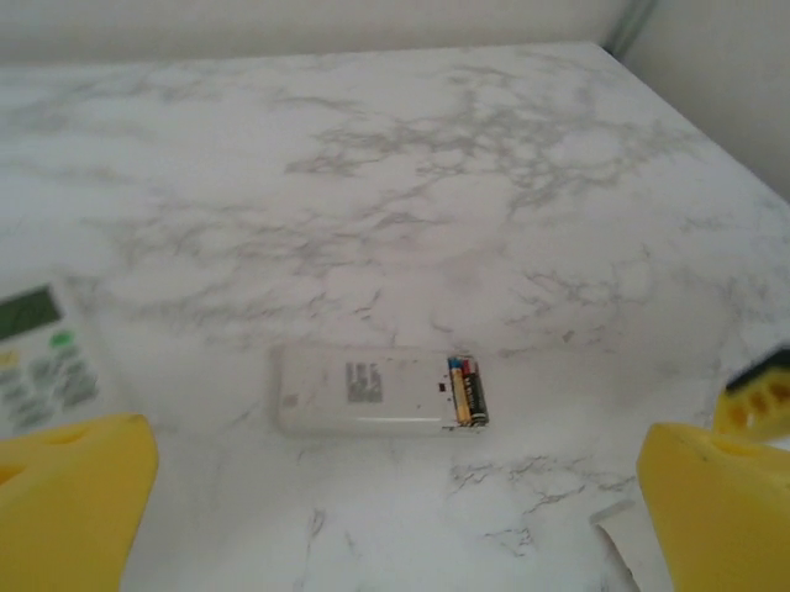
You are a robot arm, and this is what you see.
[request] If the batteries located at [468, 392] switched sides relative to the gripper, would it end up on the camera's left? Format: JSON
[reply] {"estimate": "yes"}
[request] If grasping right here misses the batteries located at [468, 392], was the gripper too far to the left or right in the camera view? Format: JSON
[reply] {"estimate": "left"}
